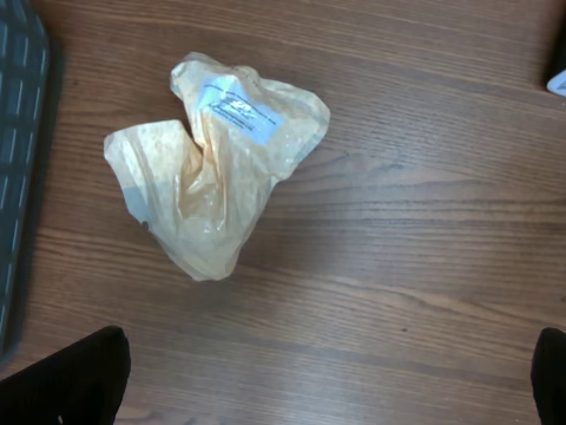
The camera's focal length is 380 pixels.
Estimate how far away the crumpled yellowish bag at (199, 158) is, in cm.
32.0
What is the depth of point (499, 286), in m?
0.388
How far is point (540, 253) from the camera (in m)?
0.388
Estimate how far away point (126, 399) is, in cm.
37.7
